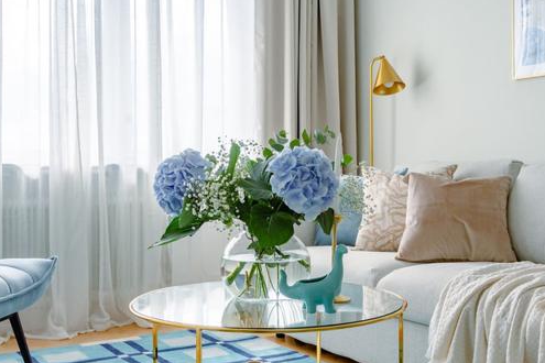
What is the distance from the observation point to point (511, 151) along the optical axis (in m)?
3.62

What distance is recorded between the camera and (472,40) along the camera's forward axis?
3.82 m

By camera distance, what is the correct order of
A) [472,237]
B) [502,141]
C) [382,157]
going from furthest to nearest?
[382,157], [502,141], [472,237]

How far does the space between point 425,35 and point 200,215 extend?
248cm

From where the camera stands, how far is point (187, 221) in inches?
79.7

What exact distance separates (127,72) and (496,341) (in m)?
2.55

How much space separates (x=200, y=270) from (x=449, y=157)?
1.53 metres

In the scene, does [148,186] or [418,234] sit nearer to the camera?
[418,234]

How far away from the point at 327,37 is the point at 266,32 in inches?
15.5

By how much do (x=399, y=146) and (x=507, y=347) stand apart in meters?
2.24

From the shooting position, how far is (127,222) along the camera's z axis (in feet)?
13.4

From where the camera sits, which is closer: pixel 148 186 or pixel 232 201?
pixel 232 201

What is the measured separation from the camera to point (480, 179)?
3197 millimetres

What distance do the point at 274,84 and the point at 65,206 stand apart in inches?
56.5

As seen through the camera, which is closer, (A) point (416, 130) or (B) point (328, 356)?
(B) point (328, 356)

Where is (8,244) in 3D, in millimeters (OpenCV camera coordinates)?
(-1318, 316, 3768)

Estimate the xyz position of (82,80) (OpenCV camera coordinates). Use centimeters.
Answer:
(-98, -52, 391)

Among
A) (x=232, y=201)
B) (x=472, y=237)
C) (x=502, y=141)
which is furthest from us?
(x=502, y=141)

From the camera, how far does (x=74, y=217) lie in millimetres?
3883

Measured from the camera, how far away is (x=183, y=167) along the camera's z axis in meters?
2.04

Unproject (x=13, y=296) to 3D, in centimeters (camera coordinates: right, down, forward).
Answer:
(-90, 40, 263)

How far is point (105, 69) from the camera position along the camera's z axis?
4.00 metres

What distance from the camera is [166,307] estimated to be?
6.99ft
